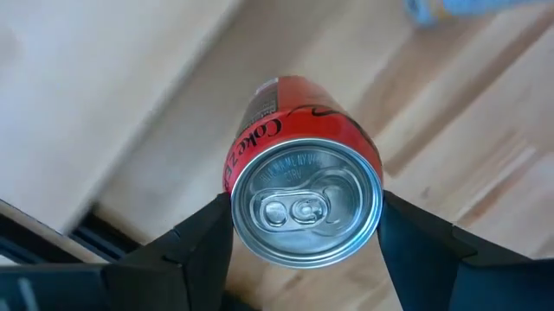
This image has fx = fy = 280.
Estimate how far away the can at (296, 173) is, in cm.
9.9
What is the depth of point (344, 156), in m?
0.092
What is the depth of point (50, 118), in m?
0.202
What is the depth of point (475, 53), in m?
0.245
